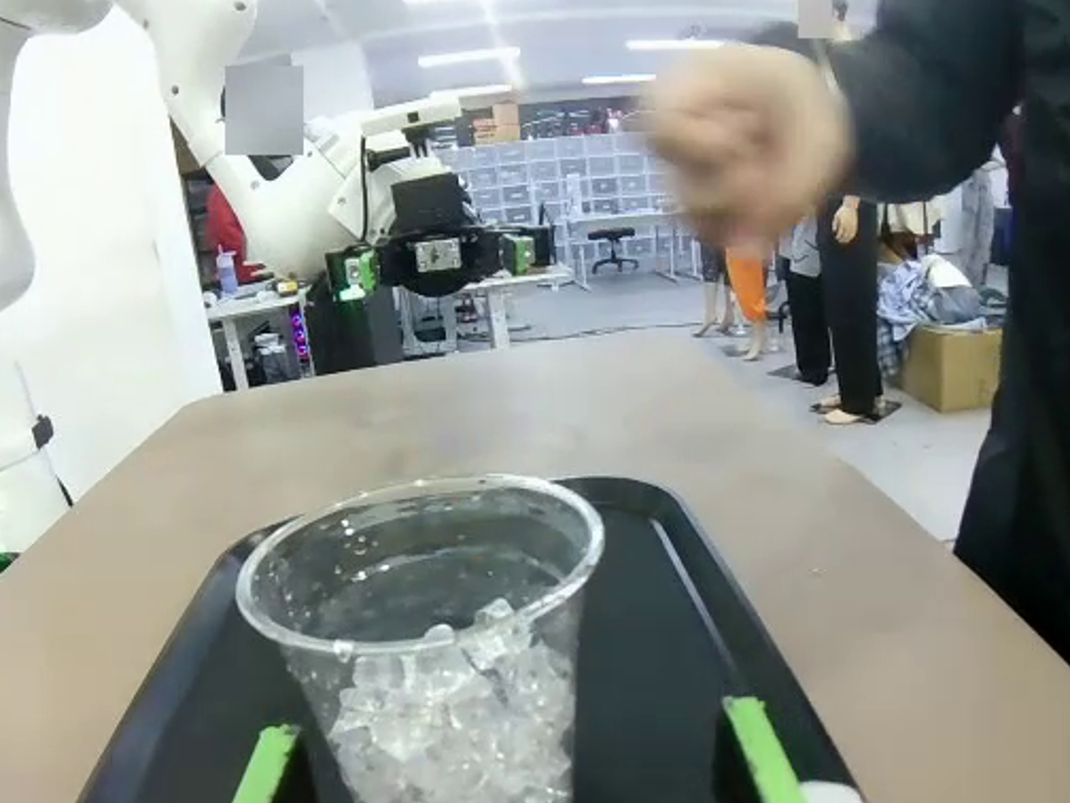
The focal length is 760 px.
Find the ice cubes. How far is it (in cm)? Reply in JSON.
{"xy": [453, 770], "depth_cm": 17.9}
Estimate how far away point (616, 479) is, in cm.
43.9
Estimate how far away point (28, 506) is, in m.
0.702
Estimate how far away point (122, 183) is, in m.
1.526
